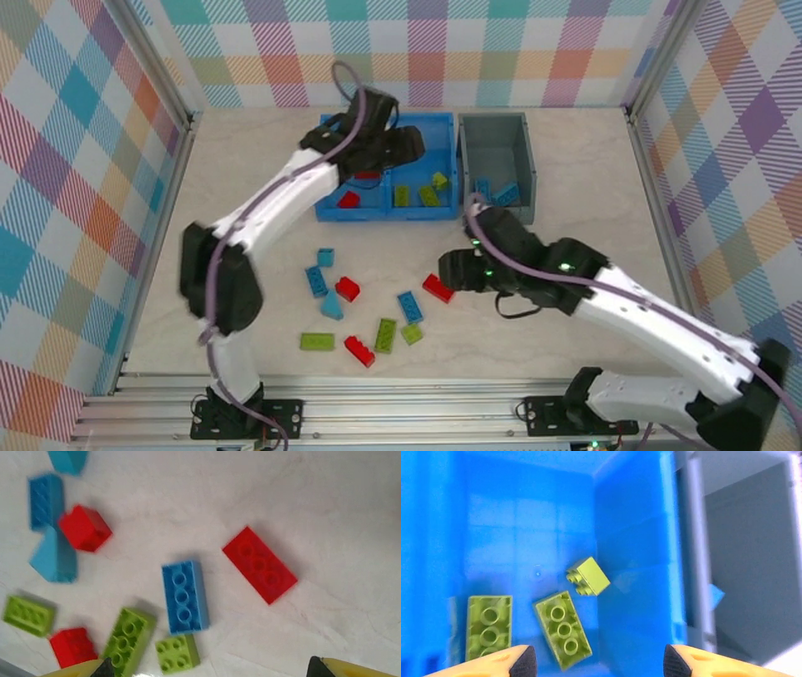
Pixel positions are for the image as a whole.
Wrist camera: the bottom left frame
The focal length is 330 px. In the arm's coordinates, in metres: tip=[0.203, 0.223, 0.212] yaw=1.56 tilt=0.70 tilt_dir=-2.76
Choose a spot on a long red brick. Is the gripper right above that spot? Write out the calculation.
Long red brick: at (258, 563)
Where the gripper would land: (281, 632)
Offset right in the picture ≈ -0.014 m
Offset up in the picture ≈ 0.058 m
Picture right, in the arm's axes = (cos(yaw), sin(yaw)) = (cos(1.56), sin(1.56)) = (0.011, 1.000)
Picture up, in the arm's axes = (-sin(yaw), cos(yaw)) = (-1.000, 0.011)
Move = offset right * picture right + offset up * picture up = -0.014 * (0.011, 1.000) + 0.058 * (-1.000, 0.011) = (-0.058, -0.013) m
Goal = tip + move = (0.203, 0.223) + (-0.058, -0.013) = (0.145, 0.210) m
Distance to move = sqrt((-0.058)^2 + (-0.013)^2) = 0.059 m
Lined up (within 0.02 m)? 0.059 >= 0.02, so no
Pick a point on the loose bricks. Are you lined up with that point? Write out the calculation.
Loose bricks: at (184, 595)
Where the gripper would land: (281, 632)
Offset right in the picture ≈ -0.083 m
Offset up in the picture ≈ 0.034 m
Picture right, in the arm's axes = (cos(yaw), sin(yaw)) = (cos(1.56), sin(1.56)) = (0.011, 1.000)
Picture up, in the arm's axes = (-sin(yaw), cos(yaw)) = (-1.000, 0.011)
Move = offset right * picture right + offset up * picture up = -0.083 * (0.011, 1.000) + 0.034 * (-1.000, 0.011) = (-0.035, -0.083) m
Goal = tip + move = (0.203, 0.223) + (-0.035, -0.083) = (0.168, 0.140) m
Distance to move = sqrt((-0.035)^2 + (-0.083)^2) = 0.090 m
Lined up (within 0.02 m)? 0.090 >= 0.02, so no
